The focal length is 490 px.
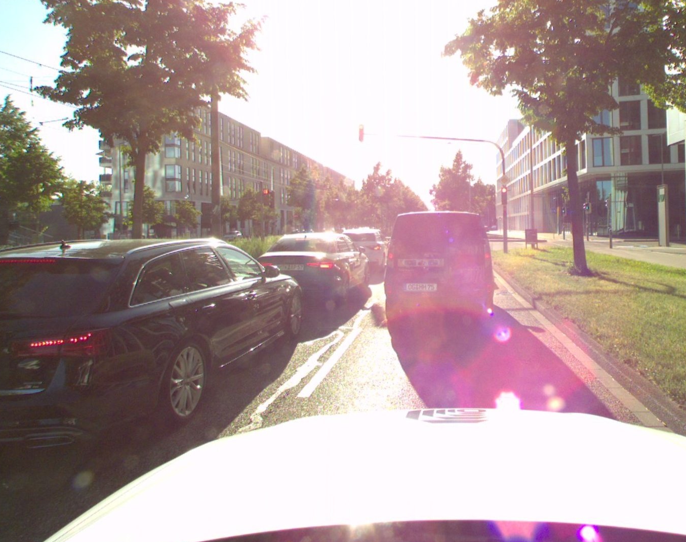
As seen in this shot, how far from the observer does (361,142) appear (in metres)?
23.2

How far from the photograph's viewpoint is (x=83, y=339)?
139 inches

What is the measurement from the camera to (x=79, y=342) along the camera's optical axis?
11.7 ft

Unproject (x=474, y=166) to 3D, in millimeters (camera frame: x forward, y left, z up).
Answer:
(64727, -18466, 14230)

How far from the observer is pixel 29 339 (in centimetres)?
347

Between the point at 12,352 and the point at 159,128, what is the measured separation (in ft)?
45.7

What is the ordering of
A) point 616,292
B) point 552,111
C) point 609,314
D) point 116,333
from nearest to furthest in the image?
point 116,333 < point 609,314 < point 616,292 < point 552,111

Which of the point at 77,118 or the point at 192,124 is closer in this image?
the point at 77,118

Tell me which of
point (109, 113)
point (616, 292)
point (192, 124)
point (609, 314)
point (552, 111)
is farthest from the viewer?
point (192, 124)

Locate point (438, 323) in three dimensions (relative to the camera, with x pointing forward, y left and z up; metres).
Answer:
(7.48, -1.52, -0.79)

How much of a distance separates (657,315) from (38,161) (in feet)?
91.8

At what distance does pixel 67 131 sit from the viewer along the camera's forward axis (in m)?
14.4

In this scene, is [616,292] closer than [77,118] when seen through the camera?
Yes

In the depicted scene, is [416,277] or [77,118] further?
[77,118]

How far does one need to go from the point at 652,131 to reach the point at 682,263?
1270 inches

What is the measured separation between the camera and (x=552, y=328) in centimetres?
694

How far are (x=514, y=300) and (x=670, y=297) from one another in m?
2.95

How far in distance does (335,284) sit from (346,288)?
695mm

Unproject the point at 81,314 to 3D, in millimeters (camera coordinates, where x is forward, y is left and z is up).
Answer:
(3626, 1621, -253)

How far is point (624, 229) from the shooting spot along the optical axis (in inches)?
1875

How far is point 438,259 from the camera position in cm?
746

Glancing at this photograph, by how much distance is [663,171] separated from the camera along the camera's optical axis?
42960 mm

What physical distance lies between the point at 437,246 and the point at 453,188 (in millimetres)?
62085
